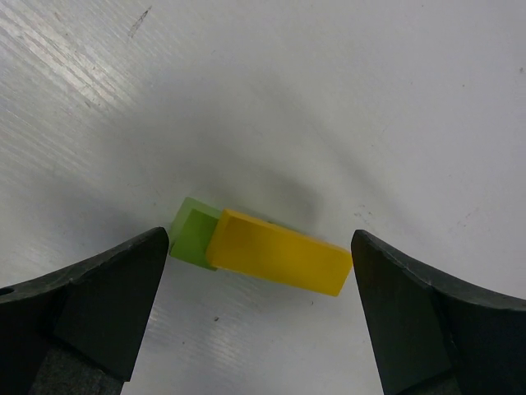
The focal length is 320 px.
### Cutting a strip off one side of this photo to lose the green block at pixel <191, 234> but keep the yellow bar, which side should I cut, right or left?
left

### After the yellow bar and the green block at pixel <191, 234> trade places, the green block at pixel <191, 234> ends up on which side of where it started in the image, right or left?
right

